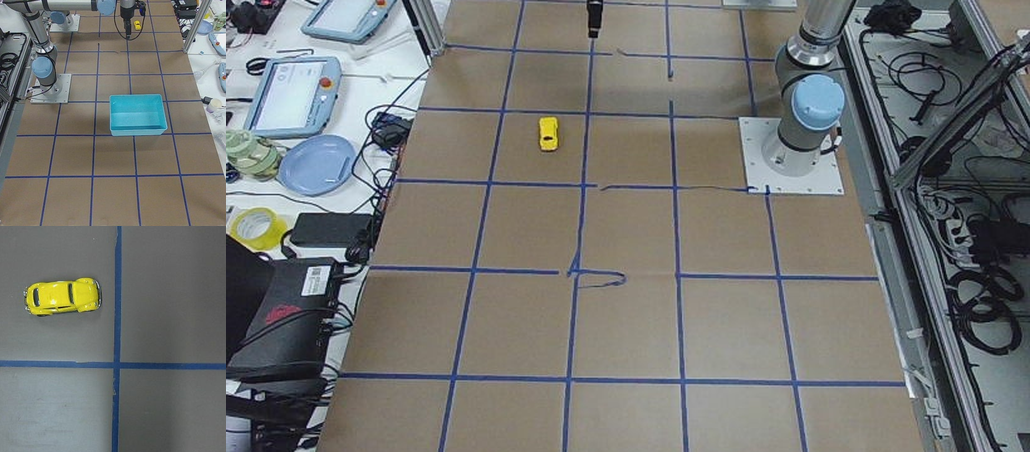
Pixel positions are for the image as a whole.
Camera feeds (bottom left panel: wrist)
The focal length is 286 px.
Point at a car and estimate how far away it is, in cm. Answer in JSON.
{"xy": [62, 297], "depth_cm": 40.6}
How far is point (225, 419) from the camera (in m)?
0.448
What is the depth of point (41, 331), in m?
0.436
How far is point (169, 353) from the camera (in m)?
0.440
